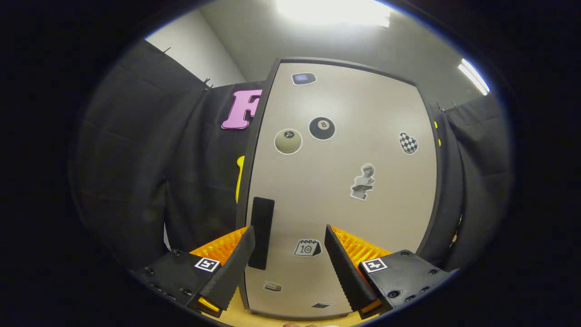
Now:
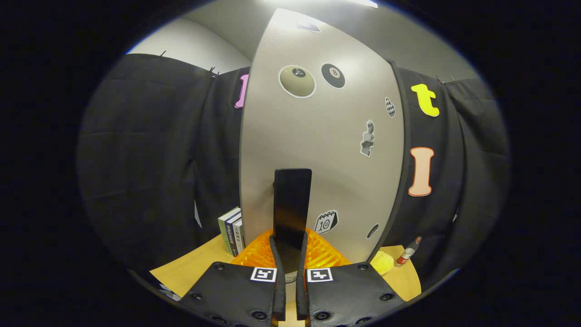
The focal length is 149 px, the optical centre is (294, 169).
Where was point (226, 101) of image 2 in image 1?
[213, 119]
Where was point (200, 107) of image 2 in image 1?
[183, 124]
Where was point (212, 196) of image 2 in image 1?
[184, 226]
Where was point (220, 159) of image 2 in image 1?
[194, 184]
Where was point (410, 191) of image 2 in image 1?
hidden
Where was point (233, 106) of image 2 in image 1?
[220, 126]
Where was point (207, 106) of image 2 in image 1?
[190, 125]
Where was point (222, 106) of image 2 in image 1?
[207, 124]
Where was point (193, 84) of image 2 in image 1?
[183, 97]
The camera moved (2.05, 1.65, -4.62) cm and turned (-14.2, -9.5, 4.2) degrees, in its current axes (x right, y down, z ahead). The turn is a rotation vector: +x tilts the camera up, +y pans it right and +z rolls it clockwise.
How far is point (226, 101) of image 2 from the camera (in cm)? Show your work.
In image 1: (213, 119)
Lens distortion: too large to triangulate
Depth by eye ≈ 78.0 cm
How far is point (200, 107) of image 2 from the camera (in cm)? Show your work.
In image 1: (183, 124)
Lens distortion: too large to triangulate
Depth by eye ≈ 79.8 cm
